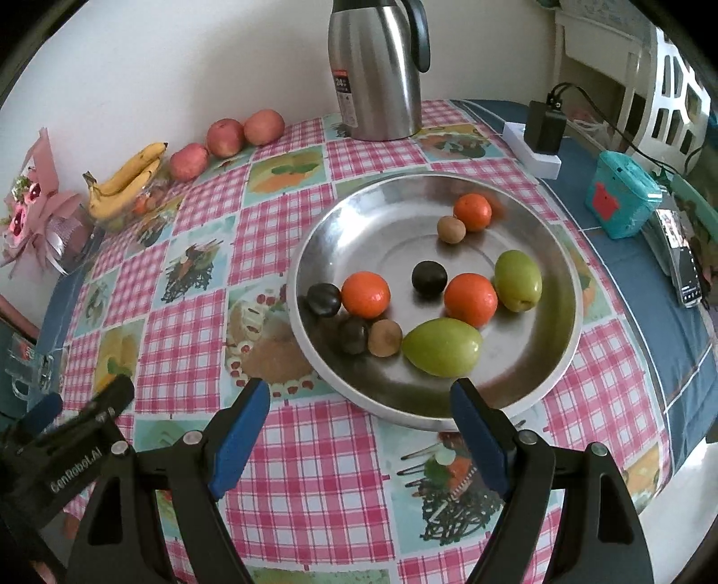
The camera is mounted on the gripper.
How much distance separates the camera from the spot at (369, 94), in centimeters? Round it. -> 29
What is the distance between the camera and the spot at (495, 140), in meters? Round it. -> 0.32
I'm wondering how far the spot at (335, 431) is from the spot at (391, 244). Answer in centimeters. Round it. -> 17
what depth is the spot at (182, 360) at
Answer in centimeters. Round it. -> 23
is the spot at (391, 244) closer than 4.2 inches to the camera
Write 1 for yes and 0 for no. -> 0
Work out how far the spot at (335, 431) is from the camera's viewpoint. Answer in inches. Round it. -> 7
